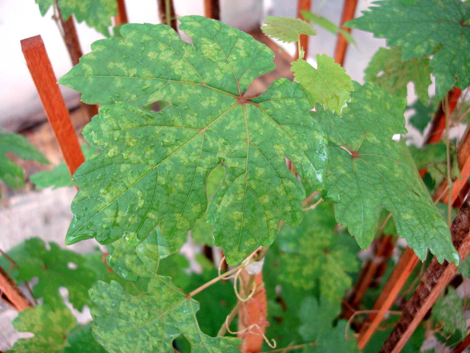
Does the grape leaf at pixel (192,138) measure less than 8 centimeters from side to side? -> Nope
camera to the wooden stake at pixel (52,100) distance pls -> About 41.5 centimeters
